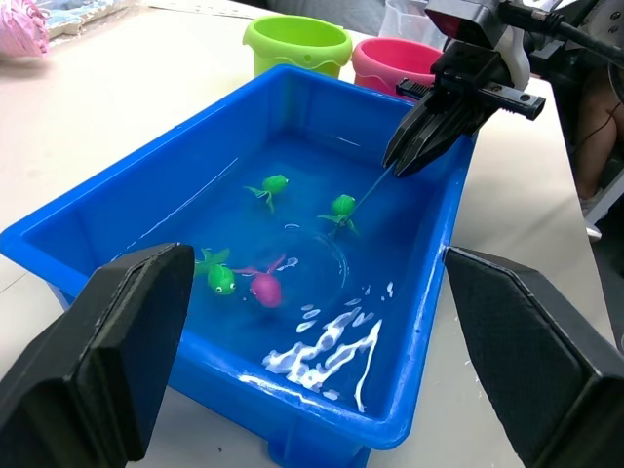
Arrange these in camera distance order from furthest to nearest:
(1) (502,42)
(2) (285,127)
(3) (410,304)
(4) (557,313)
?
1. (2) (285,127)
2. (1) (502,42)
3. (3) (410,304)
4. (4) (557,313)

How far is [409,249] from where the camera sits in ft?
0.90

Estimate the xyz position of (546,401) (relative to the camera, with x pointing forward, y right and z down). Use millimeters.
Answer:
(63, 40, 28)

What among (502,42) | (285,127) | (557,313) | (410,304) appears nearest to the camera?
(557,313)

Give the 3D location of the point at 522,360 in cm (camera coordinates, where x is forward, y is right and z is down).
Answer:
(6.8, 3.9, 2.3)

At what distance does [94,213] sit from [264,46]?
0.862 ft

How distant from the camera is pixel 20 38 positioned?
0.41m

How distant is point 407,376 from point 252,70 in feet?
1.52

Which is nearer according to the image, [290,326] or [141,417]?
[141,417]

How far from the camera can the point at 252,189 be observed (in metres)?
0.30

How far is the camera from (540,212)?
0.38 meters

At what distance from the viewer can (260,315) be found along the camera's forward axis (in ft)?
0.72

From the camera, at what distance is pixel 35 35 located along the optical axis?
0.41 meters

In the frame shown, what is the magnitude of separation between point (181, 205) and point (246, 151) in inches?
3.34

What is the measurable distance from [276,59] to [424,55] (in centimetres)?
18.5

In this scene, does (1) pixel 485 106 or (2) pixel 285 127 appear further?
(2) pixel 285 127

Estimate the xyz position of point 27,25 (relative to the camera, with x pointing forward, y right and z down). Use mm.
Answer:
(403, -295, -218)

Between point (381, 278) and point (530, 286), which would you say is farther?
point (381, 278)

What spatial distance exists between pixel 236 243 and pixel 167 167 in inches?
2.57

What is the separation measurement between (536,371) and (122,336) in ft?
0.22

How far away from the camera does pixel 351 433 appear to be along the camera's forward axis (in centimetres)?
12.6

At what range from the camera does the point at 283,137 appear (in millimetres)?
375

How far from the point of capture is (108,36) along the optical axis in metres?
0.56
